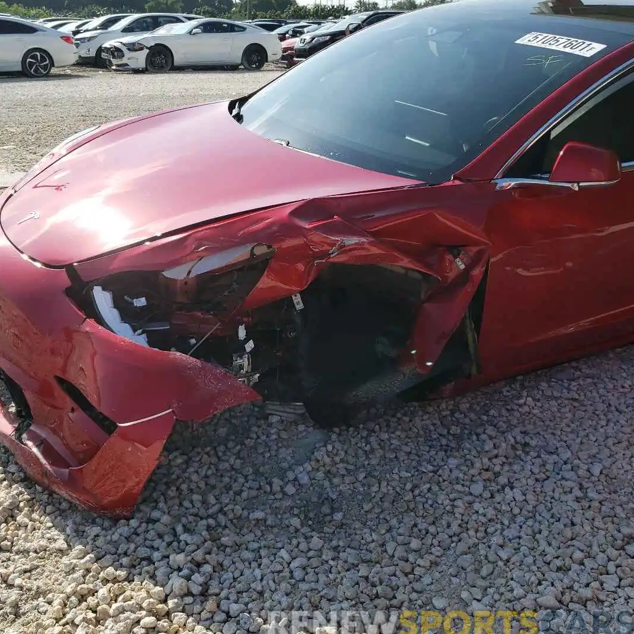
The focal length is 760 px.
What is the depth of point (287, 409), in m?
3.08
